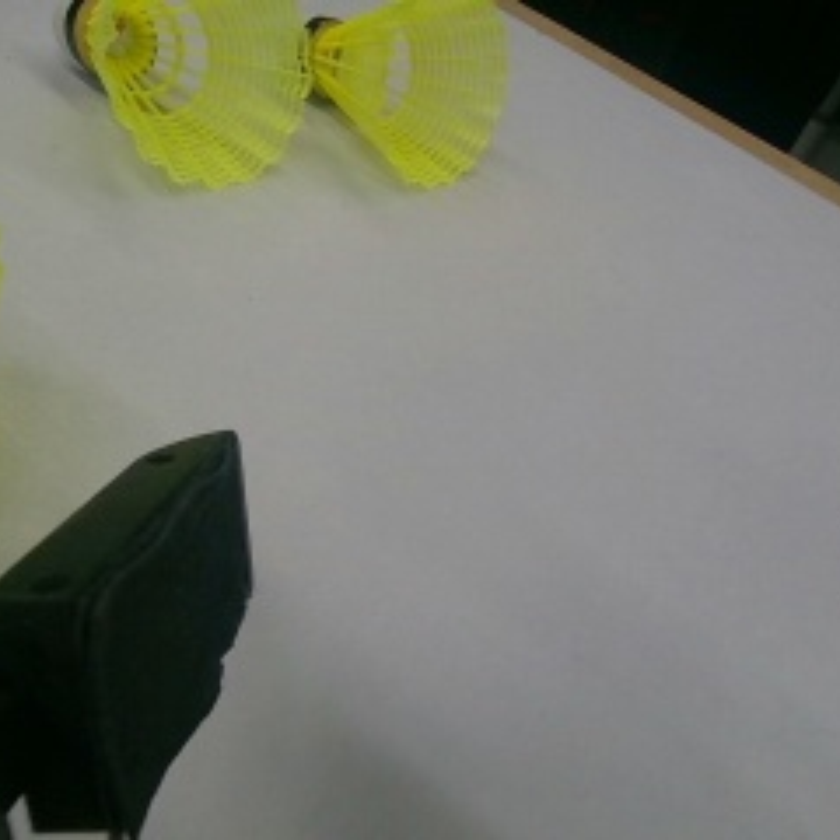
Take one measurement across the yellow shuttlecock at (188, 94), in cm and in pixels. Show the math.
Real size ~ 5.7 cm
Endpoints: (106, 94), (302, 94)
Size in the image = 302 - 106 = 196 px
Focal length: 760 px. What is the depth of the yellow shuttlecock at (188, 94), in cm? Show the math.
Distance from the camera = focal length * real size / size in the image = 760 * 5.7 / 196 = 22.1 cm
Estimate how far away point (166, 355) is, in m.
0.18
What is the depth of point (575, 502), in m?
0.18
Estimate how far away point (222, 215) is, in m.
0.22
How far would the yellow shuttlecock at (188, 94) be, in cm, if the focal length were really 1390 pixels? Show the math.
Distance from the camera = focal length * real size / size in the image = 1390 * 5.7 / 196 = 40.4 cm
